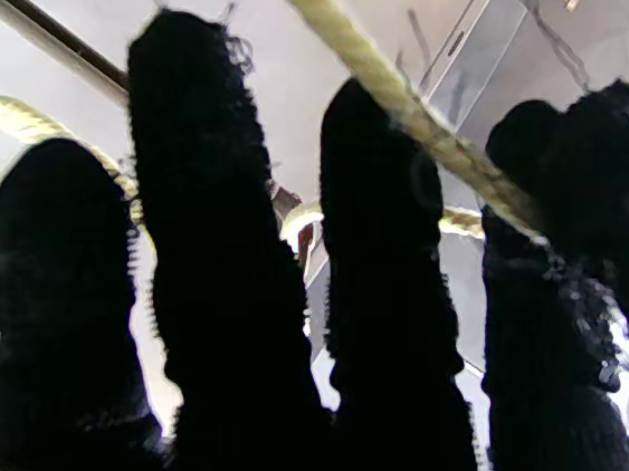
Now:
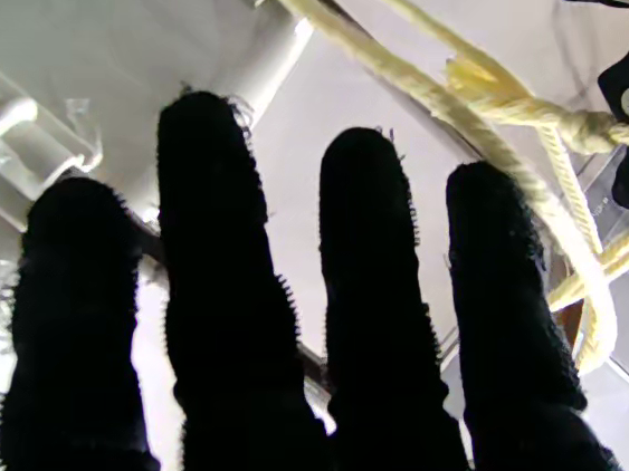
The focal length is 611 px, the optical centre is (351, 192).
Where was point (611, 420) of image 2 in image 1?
hidden
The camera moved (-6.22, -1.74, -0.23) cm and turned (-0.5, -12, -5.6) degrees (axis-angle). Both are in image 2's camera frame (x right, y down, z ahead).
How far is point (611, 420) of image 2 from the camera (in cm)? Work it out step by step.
In image 1: hidden, so can't triangulate
Depth by eye: about 59.1 cm
